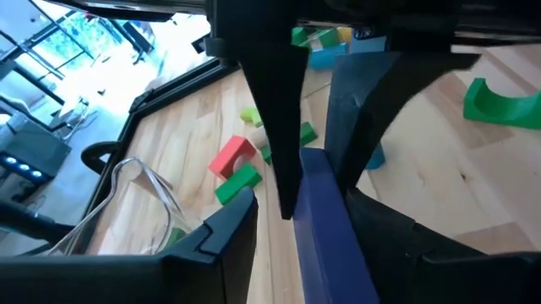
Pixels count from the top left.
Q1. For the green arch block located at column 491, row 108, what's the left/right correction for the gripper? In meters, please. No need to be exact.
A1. right: 0.20 m

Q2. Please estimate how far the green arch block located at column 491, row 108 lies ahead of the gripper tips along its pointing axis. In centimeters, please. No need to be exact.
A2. 16 cm

